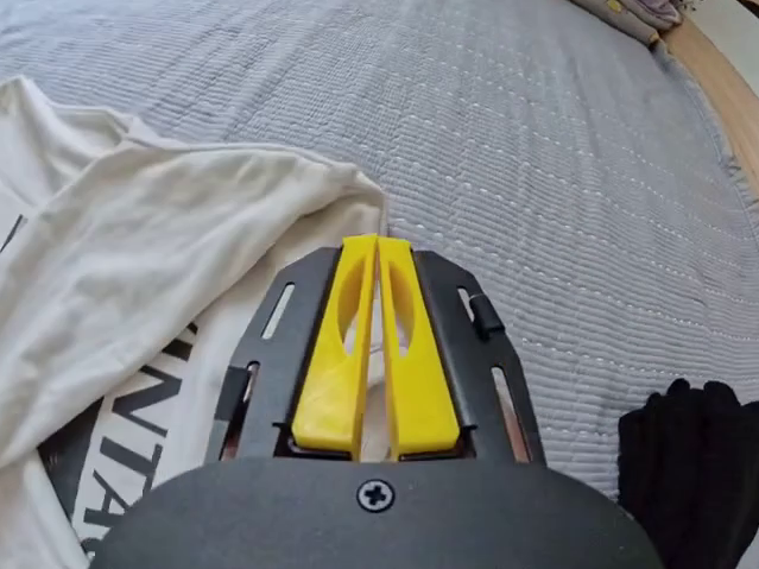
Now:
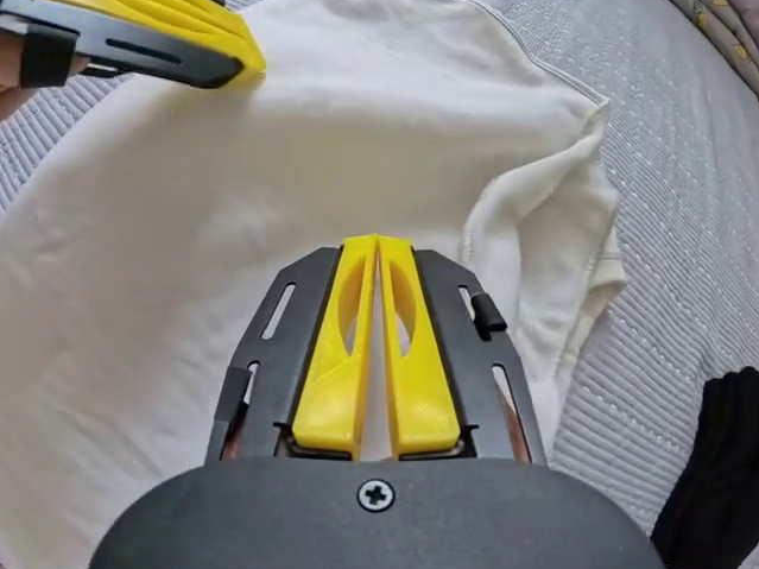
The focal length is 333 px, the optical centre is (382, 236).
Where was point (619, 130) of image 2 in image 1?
[435, 163]
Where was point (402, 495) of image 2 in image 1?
on the gripper
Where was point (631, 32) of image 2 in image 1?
[465, 32]
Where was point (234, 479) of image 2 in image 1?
on the gripper
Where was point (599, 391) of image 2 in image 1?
hidden
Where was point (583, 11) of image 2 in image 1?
[399, 29]
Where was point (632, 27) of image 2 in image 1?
[468, 25]
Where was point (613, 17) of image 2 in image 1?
[442, 22]
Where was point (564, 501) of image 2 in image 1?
on the gripper
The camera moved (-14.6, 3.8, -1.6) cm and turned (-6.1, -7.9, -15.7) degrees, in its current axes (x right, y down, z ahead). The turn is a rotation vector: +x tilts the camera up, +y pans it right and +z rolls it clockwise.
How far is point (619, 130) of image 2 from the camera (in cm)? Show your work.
Match in image 1: (435, 163)
Lens distortion: too large to triangulate
Depth ≈ 29.4 cm
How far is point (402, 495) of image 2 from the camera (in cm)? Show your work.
Match in image 1: it moves with the camera, so can't triangulate
Depth ≈ 4.4 cm
